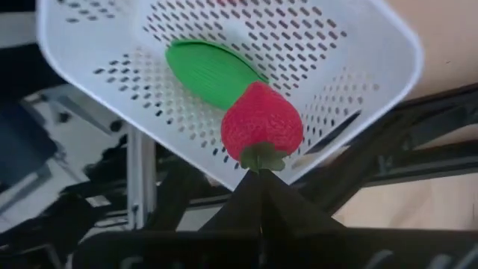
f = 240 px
Prompt: A point further along the ray from the white gridded tupperware past the red strawberry-like toy lies on which side of the red strawberry-like toy, right or left?
Response: Left.

Prompt: In a depth map coloured red for near and blue for far, would the white gridded tupperware be bluer than the red strawberry-like toy?
Response: Yes.

Prompt: If a horizontal line swept up the image from its bottom edge, which would it touch first, the red strawberry-like toy or the white gridded tupperware?
Response: The red strawberry-like toy.

Prompt: If the photo is cropped starting at the lower edge, would the red strawberry-like toy be removed before the white gridded tupperware?
Response: Yes.

Prompt: If a function returns true when its first argument is farther from the camera, does `check(the red strawberry-like toy, the white gridded tupperware)` return true?
Response: No.

Prompt: To centre the white gridded tupperware, which direction would be counterproductive to pan, right or left?
Response: Left.

